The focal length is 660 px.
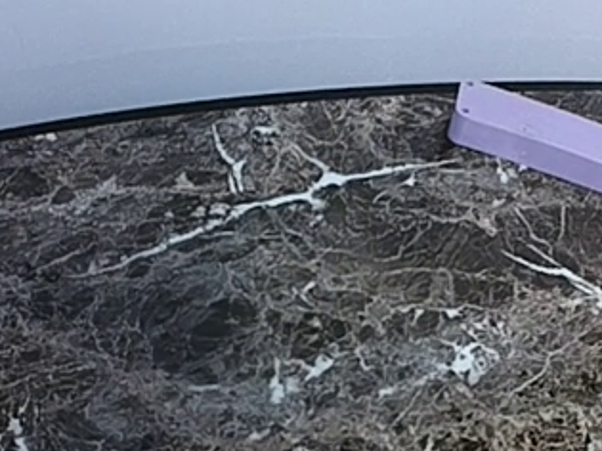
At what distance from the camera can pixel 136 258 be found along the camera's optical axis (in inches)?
16.16

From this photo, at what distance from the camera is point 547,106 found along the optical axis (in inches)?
22.00

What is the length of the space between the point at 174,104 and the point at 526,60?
323 millimetres

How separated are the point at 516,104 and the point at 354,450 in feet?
1.006

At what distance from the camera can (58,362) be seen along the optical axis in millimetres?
359

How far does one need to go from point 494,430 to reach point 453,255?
12.7cm

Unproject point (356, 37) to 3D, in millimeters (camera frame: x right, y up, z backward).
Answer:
(45, 154, -522)

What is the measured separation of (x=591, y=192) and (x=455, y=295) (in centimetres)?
17.0

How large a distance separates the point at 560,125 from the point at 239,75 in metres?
0.260

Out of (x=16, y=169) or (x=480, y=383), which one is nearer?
(x=480, y=383)

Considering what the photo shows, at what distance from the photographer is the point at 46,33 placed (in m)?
0.447

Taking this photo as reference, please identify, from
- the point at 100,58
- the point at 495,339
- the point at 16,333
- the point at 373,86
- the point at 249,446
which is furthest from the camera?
the point at 373,86

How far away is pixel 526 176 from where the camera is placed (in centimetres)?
49.4

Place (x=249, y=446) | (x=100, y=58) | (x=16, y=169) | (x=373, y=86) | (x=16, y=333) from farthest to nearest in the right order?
1. (x=373, y=86)
2. (x=100, y=58)
3. (x=16, y=169)
4. (x=16, y=333)
5. (x=249, y=446)

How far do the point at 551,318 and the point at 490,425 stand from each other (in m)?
0.095

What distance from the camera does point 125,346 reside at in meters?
0.371

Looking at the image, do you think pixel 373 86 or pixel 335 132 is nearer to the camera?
pixel 335 132

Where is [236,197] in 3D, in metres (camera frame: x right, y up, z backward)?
(-0.044, 0.019, -0.450)

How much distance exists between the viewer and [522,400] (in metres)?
0.372

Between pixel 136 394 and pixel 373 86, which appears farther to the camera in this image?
pixel 373 86

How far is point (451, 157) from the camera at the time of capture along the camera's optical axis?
1.628 feet

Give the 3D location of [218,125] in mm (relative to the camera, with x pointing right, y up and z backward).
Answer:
(-62, 76, -493)

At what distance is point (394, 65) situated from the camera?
0.553 metres
